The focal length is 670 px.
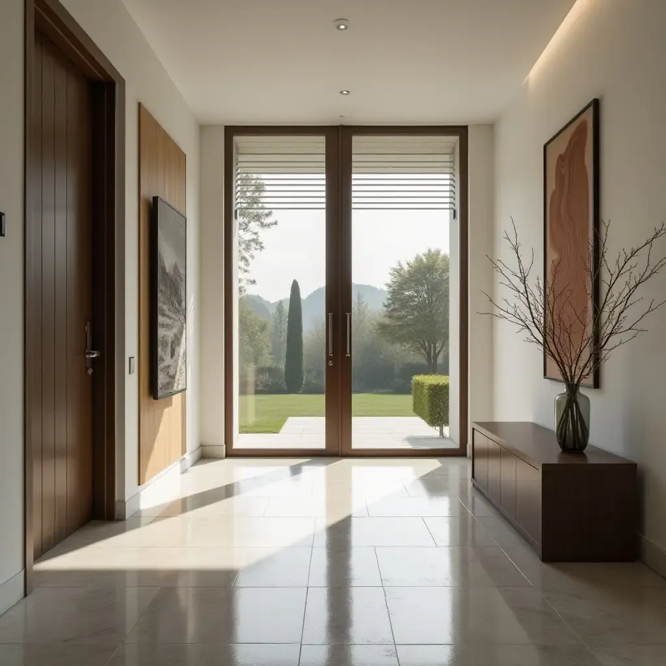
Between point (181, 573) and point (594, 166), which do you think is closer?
point (181, 573)

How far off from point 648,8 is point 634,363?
1.77 metres

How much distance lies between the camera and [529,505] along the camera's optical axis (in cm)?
362

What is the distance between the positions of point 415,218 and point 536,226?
168 centimetres

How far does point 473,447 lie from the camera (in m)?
5.15

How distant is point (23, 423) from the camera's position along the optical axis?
291cm

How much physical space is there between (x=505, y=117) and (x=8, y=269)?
4645mm

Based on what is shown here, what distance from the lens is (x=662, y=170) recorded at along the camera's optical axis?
10.5ft

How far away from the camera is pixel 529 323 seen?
208 inches

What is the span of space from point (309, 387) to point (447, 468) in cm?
154

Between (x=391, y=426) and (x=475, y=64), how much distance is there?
330 cm

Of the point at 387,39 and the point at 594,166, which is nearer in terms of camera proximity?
the point at 594,166

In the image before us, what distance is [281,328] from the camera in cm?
657

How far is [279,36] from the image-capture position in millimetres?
4598

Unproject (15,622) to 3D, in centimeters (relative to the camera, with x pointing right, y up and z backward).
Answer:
(-125, -114, -266)

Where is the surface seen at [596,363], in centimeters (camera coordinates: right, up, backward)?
(149, -17, -381)

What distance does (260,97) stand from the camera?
5758 mm

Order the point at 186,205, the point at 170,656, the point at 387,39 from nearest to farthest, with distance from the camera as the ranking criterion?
the point at 170,656, the point at 387,39, the point at 186,205

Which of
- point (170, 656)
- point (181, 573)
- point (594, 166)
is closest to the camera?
point (170, 656)

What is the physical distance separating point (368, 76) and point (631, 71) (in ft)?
7.44

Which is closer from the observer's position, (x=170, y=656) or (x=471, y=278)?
(x=170, y=656)

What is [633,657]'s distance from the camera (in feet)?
7.75

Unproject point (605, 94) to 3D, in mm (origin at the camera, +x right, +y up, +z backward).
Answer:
(1560, 1366, -3863)
